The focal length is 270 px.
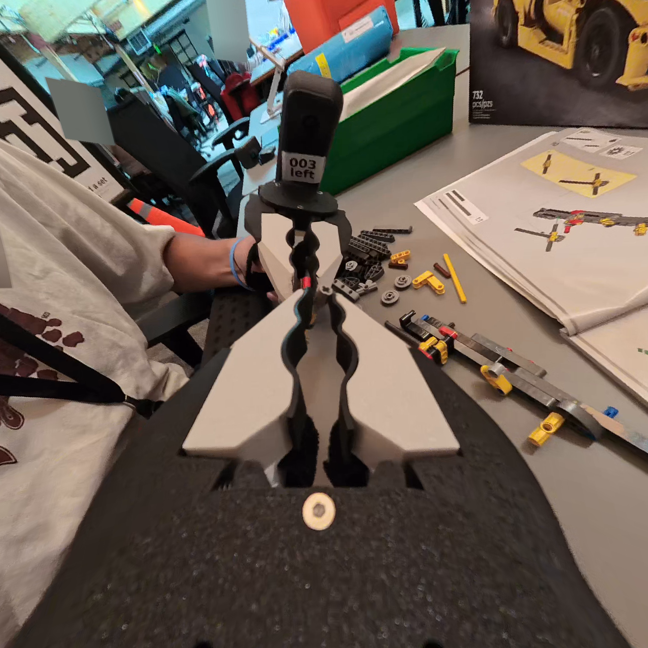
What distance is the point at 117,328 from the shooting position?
30.9cm

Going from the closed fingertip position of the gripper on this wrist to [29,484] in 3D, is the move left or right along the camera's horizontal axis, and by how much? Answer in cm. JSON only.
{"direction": "left", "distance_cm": 21.4}

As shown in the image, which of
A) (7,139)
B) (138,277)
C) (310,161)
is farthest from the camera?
(7,139)

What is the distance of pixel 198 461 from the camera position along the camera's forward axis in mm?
62

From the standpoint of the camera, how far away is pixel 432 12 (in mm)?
1155

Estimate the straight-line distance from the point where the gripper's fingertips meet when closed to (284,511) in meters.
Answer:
0.114

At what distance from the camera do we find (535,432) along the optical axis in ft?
0.555

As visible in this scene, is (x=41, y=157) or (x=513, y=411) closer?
(x=513, y=411)

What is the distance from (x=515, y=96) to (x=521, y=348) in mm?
382

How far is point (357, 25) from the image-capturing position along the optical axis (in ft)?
3.001

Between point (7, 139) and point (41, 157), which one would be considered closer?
point (7, 139)

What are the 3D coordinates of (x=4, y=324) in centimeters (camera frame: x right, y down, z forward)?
(-24.8, 0.1, 21.1)

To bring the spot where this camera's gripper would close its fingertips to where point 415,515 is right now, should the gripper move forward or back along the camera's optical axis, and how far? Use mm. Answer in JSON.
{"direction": "back", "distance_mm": 103}

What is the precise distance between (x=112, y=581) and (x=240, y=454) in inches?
1.06

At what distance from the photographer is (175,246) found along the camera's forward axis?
0.414m

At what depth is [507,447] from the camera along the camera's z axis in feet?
0.211

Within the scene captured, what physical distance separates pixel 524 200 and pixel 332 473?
0.344 meters

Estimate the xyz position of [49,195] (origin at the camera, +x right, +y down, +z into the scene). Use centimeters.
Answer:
(-30.3, -14.2, 30.1)

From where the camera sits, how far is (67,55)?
13.617 ft

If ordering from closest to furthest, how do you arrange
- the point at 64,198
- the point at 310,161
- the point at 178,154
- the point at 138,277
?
1. the point at 310,161
2. the point at 64,198
3. the point at 138,277
4. the point at 178,154

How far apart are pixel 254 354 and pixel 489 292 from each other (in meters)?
0.244

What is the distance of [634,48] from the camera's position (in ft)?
0.864

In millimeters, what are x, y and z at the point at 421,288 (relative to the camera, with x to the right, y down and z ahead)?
(104, -38, 290)

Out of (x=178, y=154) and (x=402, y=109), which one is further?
(x=178, y=154)

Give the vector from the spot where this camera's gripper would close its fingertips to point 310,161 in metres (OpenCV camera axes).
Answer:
(-0.011, -0.131, 0.092)

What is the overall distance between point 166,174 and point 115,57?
18.595ft

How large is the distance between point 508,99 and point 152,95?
15.679ft
